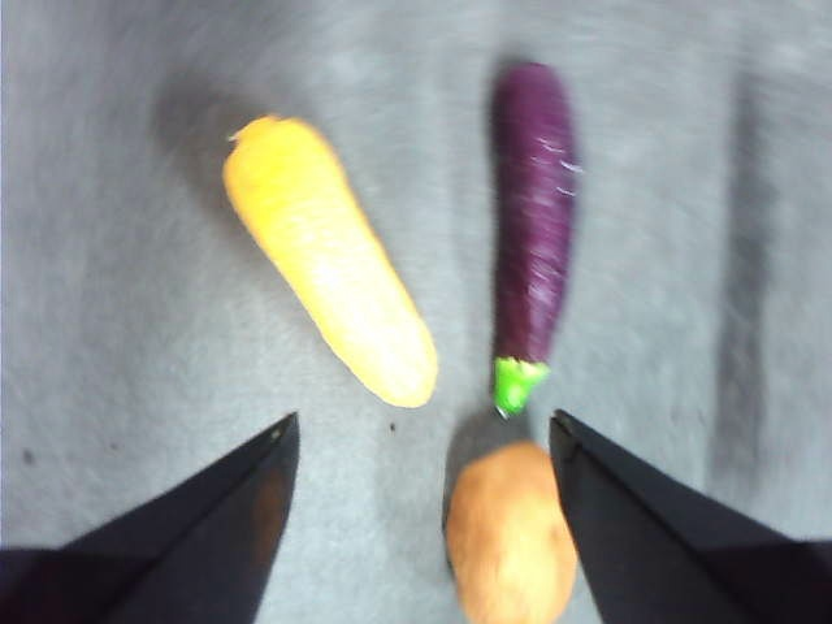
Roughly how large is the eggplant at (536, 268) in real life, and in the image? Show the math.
Actual size ~ 15.7 cm
Edge pixels: (536, 64), (537, 382)
Apparent size = sqrt((537 - 536)**2 + (382 - 64)**2) = 318 px
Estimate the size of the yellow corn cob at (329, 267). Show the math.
Actual size ~ 13.4 cm
Edge pixels: (252, 121), (403, 406)
Apparent size = sqrt((403 - 252)**2 + (406 - 121)**2) = 323 px
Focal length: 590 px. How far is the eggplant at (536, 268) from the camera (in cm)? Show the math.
Depth = focal length * actual size / apparent size = 590 * 15.7 / 318 = 29.1 cm
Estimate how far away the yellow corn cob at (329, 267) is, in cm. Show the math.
Depth = focal length * actual size / apparent size = 590 * 13.4 / 323 = 24.5 cm
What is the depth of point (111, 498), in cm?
23.6
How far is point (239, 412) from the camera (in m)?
0.257
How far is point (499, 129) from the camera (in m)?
0.303
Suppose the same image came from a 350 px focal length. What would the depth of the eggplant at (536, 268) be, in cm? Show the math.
Depth = focal length * actual size / apparent size = 350 * 15.7 / 318 = 17.3 cm
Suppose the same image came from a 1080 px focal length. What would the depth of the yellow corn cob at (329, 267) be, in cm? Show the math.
Depth = focal length * actual size / apparent size = 1080 * 13.4 / 323 = 44.8 cm
